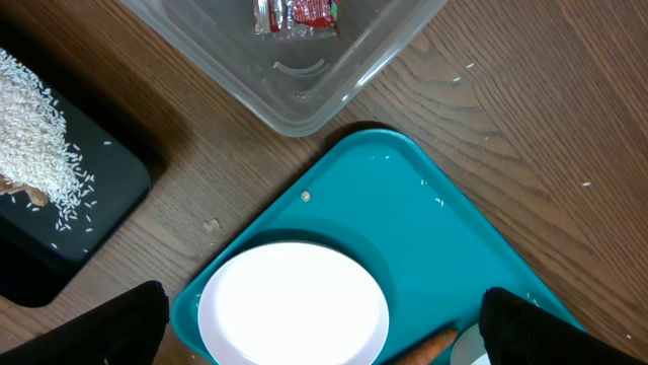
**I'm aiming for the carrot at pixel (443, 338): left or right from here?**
Right.

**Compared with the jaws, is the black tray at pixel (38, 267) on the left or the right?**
Left.

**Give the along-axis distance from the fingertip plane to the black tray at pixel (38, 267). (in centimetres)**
17.6cm.

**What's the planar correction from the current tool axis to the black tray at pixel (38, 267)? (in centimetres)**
27.6cm left and 13.9cm down.

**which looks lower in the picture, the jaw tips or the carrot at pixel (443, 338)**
The carrot at pixel (443, 338).

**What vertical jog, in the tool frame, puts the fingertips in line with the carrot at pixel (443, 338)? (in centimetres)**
22.1cm down.

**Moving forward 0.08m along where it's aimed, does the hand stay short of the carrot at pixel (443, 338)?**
Yes.

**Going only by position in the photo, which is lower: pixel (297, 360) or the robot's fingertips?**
Pixel (297, 360).

